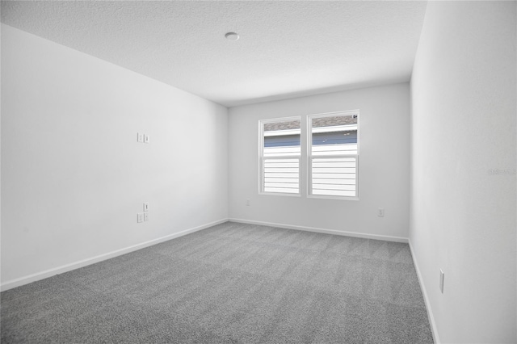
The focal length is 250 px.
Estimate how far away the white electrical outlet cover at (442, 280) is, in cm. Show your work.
Opposite edges: (442, 270), (441, 293)
Physical size ≈ 13.9 cm
Apparent size = sqrt((442 - 441)^2 + (293 - 270)^2) = 23 px
Distance = focal length * physical size / apparent size = 250 * 13.9 / 23 = 151.1 cm
